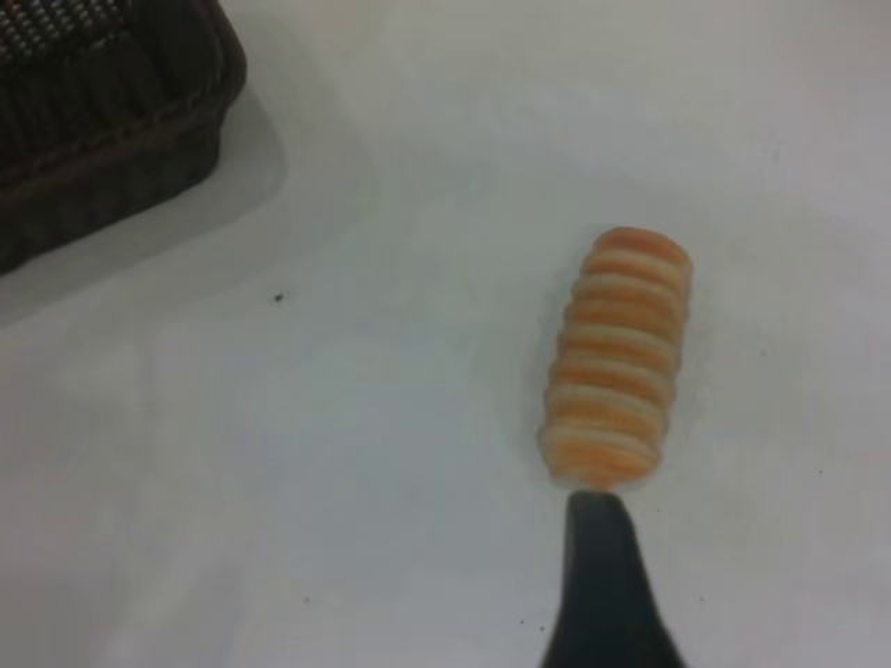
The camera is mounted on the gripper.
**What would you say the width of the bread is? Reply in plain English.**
My estimate is 6.1 cm.

